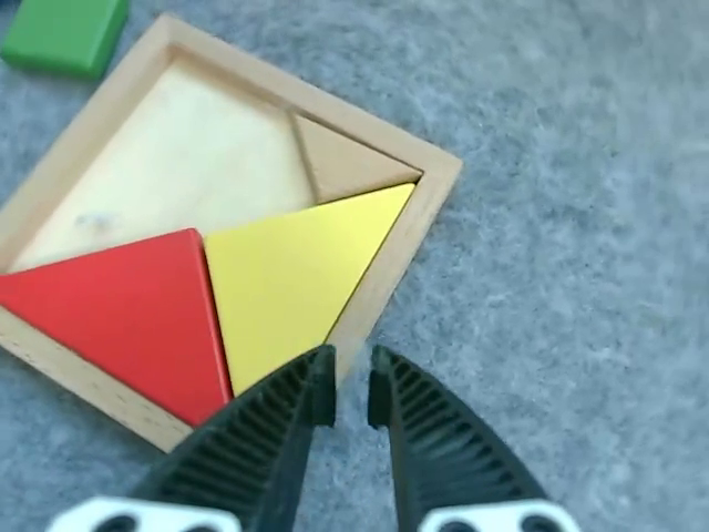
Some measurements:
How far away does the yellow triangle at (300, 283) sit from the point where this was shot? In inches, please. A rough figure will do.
~6 inches.
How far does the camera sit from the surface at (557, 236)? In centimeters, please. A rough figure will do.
~16 centimeters.
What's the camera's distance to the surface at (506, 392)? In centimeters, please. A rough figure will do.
~15 centimeters.
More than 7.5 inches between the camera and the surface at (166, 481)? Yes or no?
No.
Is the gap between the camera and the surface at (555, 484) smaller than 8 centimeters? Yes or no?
No.
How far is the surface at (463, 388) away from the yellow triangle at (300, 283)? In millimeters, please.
~58 millimeters.
